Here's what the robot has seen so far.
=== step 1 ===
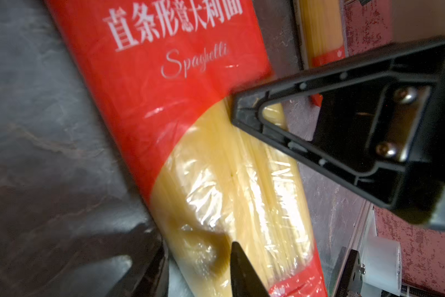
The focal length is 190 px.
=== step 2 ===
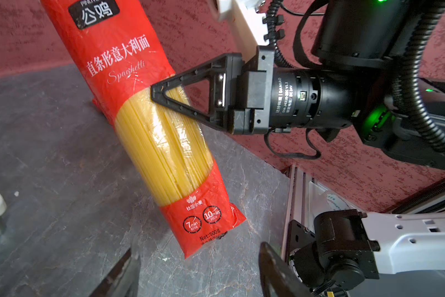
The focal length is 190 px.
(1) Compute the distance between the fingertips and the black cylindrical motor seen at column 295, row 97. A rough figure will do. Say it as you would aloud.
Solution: fifteen centimetres
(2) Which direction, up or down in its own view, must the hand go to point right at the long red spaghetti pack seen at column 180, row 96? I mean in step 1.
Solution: up
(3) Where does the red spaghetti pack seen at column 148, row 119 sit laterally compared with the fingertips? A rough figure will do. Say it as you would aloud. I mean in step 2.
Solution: five centimetres to the left
